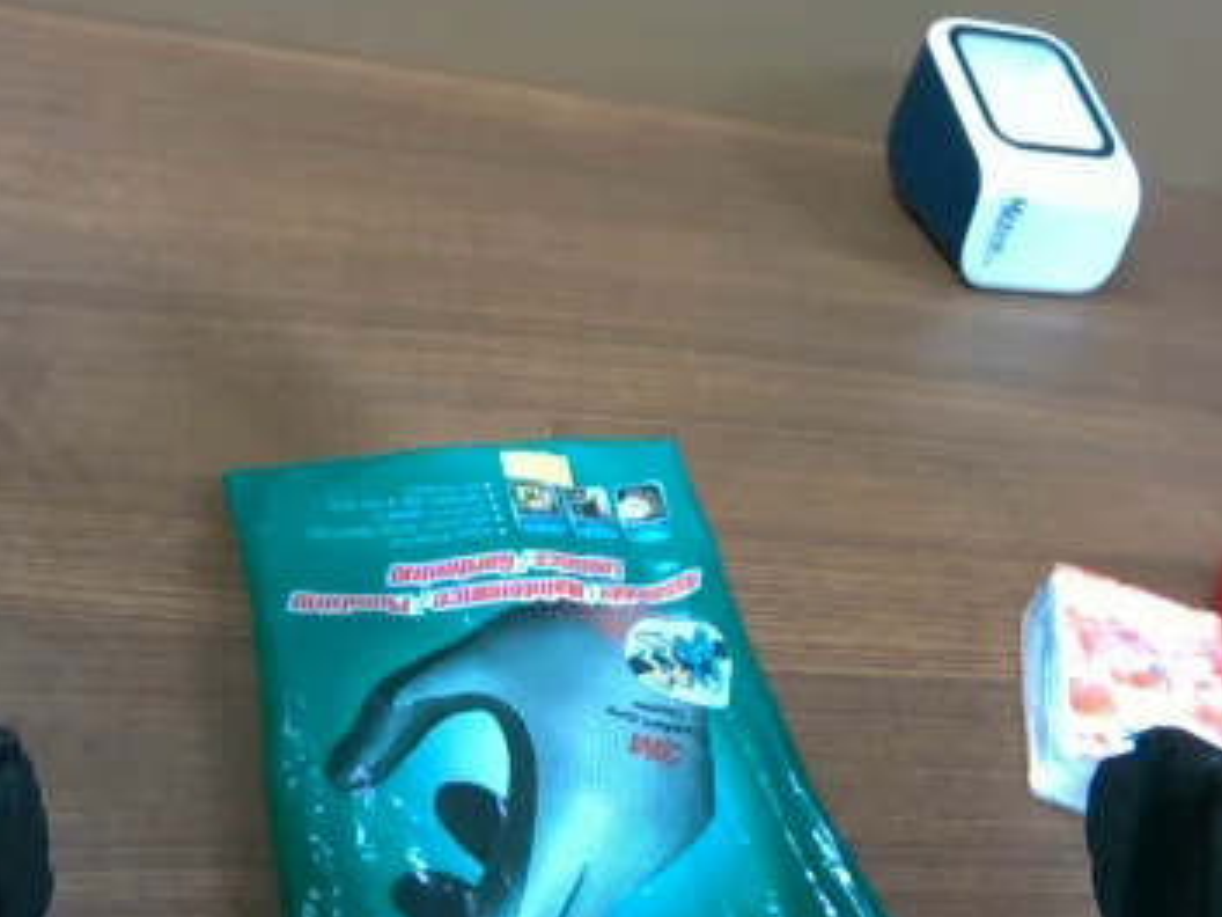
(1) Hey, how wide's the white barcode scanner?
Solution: 4.6 in
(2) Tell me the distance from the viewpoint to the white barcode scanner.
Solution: 19.9 in
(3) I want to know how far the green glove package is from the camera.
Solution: 9.6 in
